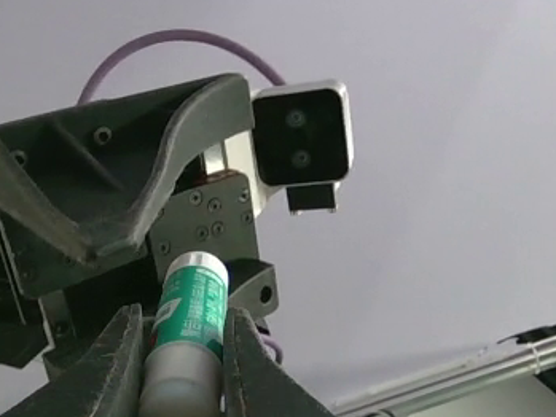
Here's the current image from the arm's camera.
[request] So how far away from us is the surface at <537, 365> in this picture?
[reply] ~37.8 inches
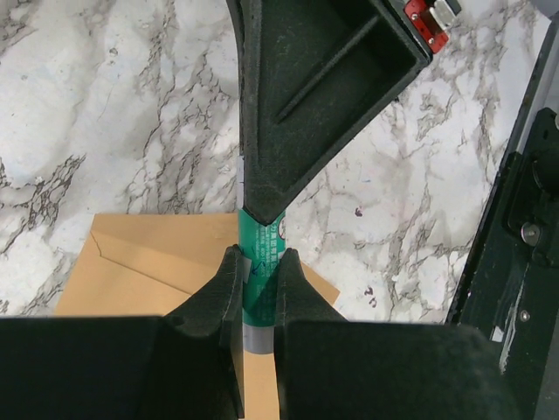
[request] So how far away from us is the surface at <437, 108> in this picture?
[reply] ~16.3 inches
